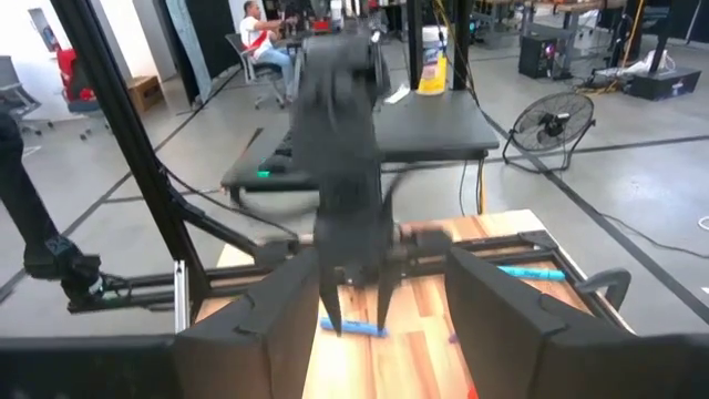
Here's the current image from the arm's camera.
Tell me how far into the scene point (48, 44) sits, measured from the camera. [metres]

Roughly 4.596 metres

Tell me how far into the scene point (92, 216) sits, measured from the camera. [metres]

Roughly 2.809 metres

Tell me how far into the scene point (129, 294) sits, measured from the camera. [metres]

Roughly 0.762 metres

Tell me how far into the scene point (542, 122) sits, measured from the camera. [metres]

Roughly 2.646 metres

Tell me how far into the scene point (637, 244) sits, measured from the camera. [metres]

Roughly 1.956 metres

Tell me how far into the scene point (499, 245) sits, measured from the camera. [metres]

Roughly 0.772 metres

